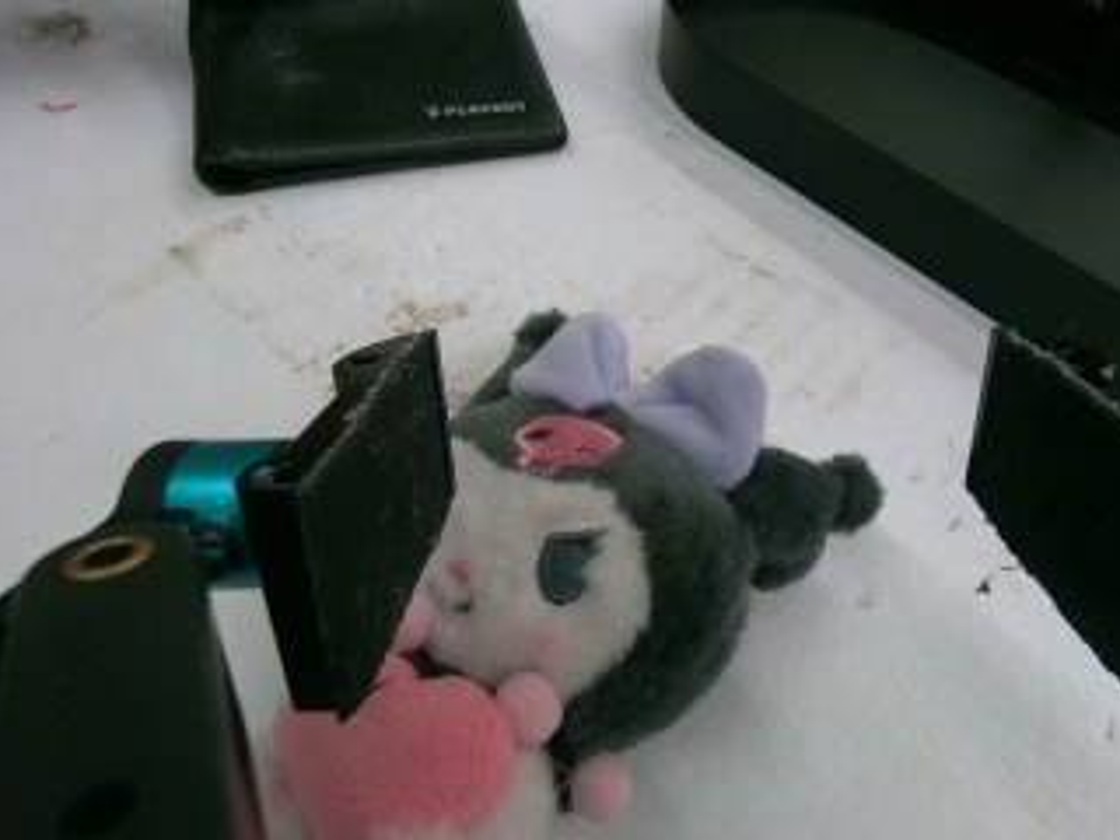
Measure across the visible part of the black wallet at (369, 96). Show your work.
True span ≈ 11.4 cm
Endpoints: (197, 96), (551, 96)
Span in the image = 551 − 197 = 354 px
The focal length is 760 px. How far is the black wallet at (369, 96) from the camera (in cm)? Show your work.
Distance from the camera = focal length × true span ÷ span in the image = 760 × 11.4 ÷ 354 = 24.5 cm
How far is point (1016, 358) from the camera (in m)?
0.102
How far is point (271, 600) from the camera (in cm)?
7.2
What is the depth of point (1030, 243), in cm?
20.7
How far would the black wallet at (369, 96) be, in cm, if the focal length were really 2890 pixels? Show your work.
Distance from the camera = focal length × true span ÷ span in the image = 2890 × 11.4 ÷ 354 = 93.1 cm
